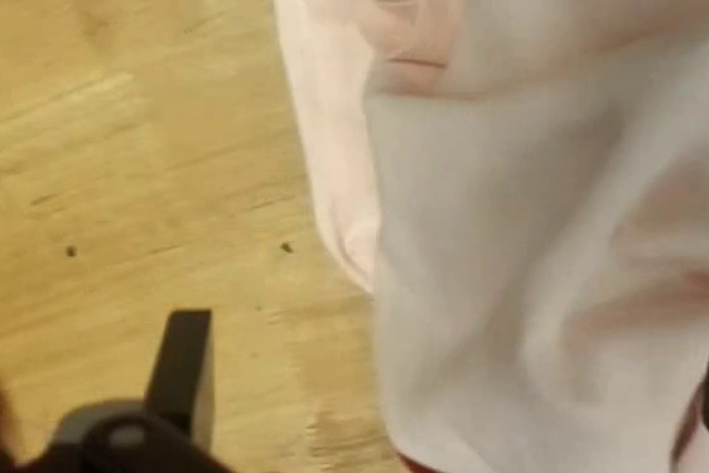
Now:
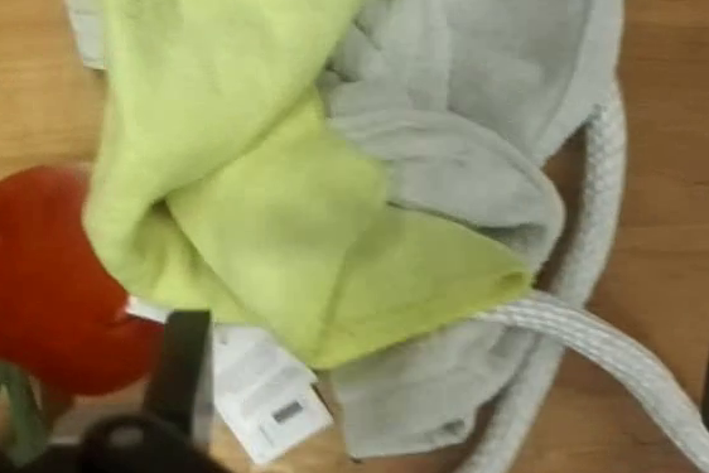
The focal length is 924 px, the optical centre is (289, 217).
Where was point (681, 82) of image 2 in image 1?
out of view
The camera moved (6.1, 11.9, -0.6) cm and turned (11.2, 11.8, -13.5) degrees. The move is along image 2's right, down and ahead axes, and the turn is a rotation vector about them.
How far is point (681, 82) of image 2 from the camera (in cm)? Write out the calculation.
In image 1: out of view, so can't triangulate
Depth by eye ≈ 32.4 cm
